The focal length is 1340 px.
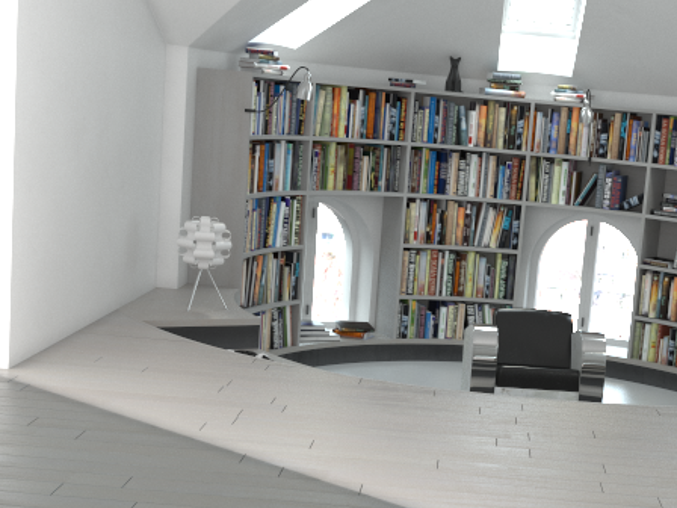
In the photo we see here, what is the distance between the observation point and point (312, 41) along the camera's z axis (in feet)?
31.3

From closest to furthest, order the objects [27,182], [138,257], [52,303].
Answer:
[27,182] < [52,303] < [138,257]

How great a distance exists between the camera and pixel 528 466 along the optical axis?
15.8 feet

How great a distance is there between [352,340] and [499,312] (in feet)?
5.80

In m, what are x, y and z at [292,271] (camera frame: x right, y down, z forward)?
(-0.32, 0.13, 9.53)

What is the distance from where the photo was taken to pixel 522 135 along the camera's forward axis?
10185 mm

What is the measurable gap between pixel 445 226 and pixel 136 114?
3179 millimetres

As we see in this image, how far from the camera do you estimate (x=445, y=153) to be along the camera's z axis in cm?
1020

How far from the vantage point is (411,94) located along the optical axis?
393 inches

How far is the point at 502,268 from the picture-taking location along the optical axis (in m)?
10.3

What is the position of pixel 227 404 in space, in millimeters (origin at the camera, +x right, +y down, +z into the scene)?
(-448, 614, 5514)

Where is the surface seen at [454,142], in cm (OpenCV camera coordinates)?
(88, -84, 1018)

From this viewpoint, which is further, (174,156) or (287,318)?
(287,318)

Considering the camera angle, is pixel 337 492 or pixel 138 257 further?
pixel 138 257

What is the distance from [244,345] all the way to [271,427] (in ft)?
8.00

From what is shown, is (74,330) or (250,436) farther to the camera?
(74,330)

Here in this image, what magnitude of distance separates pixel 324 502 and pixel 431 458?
71 centimetres

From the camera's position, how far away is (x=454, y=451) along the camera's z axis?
498 centimetres

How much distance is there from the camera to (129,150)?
764 centimetres

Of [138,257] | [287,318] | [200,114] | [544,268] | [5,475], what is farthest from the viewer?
[544,268]

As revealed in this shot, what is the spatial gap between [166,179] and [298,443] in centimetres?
376

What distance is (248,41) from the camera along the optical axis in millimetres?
9071

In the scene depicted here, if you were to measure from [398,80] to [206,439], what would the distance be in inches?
218
